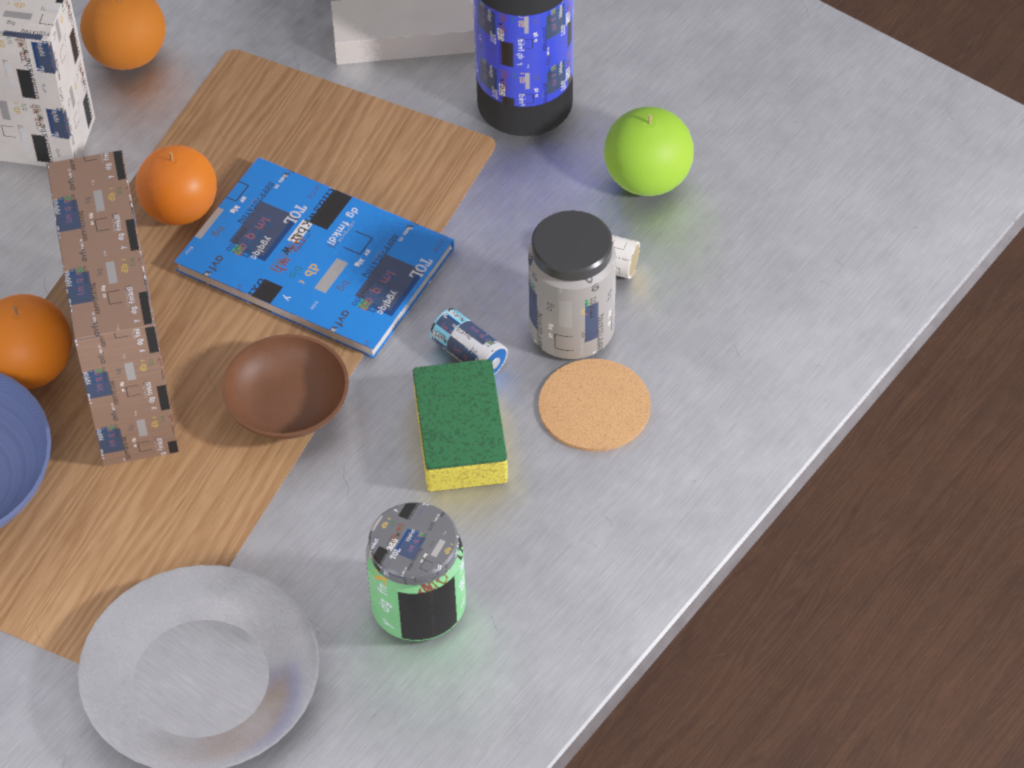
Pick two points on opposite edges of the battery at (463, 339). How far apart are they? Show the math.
Real size: about 6.9 cm
Edges: (436, 319), (500, 367)
Apparent size = sqrt((500 - 436)^2 + (367 - 319)^2) = 80 px
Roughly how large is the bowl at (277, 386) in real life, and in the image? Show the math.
Real size: about 10.6 cm
Edges: (221, 386), (348, 386)
Apparent size = 348 - 221 = 127 px
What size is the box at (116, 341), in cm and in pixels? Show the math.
Real size: about 25.3 cm
Edges: (83, 157), (138, 459)
Apparent size = sqrt((138 - 83)^2 + (459 - 157)^2) = 307 px
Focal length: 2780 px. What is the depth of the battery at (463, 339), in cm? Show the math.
Distance = focal length * real size / apparent size = 2780 * 6.9 / 80 = 239.8 cm
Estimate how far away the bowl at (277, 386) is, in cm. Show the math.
Distance = focal length * real size / apparent size = 2780 * 10.6 / 127 = 232.0 cm
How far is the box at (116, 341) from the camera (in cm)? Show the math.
Distance = focal length * real size / apparent size = 2780 * 25.3 / 307 = 229.1 cm
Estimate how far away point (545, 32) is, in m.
2.423
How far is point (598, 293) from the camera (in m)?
2.304
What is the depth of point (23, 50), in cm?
238.9
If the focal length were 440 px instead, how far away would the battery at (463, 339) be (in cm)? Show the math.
Distance = focal length * real size / apparent size = 440 * 6.9 / 80 = 38.0 cm
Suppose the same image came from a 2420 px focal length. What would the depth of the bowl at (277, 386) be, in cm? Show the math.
Distance = focal length * real size / apparent size = 2420 * 10.6 / 127 = 202.0 cm
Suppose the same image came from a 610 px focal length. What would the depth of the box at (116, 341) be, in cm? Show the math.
Distance = focal length * real size / apparent size = 610 * 25.3 / 307 = 50.3 cm
